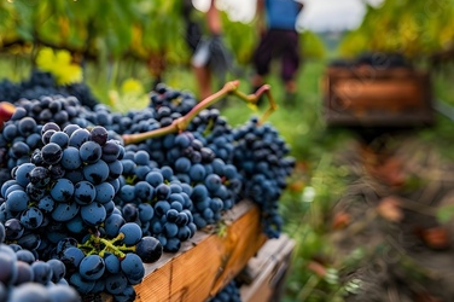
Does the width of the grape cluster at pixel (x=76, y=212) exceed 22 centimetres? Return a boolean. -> false
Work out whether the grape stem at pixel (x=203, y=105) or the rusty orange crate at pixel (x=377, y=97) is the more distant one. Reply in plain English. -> The farther one is the rusty orange crate.
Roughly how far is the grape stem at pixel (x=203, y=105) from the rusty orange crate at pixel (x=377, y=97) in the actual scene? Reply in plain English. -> 193.1 centimetres
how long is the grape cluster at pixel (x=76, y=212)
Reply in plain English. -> It's about 14.7 centimetres long.
